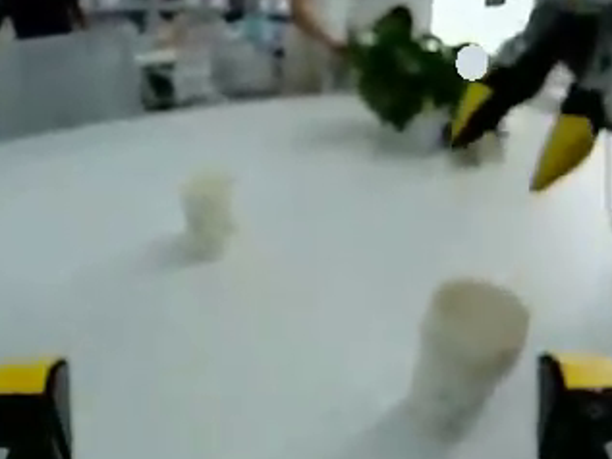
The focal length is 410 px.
1. Estimate the distance between the camera and pixel column 112, row 128.
0.971 m.
2. Find the depth of pixel column 421, row 112.
0.884 m.
3. Tell me how far it is between pixel column 118, row 141 and pixel column 255, row 452.
0.814 m.
4. Quick one: pixel column 255, row 452 or pixel column 97, row 135, which is farther out from the camera?
Pixel column 97, row 135.
5. What distance is pixel column 18, row 87 from the camera at?
0.844 m.
6. In three-dimensional space, how far apart are pixel column 157, row 145 and pixel column 421, row 112?
0.602 m.
7. Is pixel column 118, row 141 more distant from the camera than 0.4 m? Yes or no?
Yes.
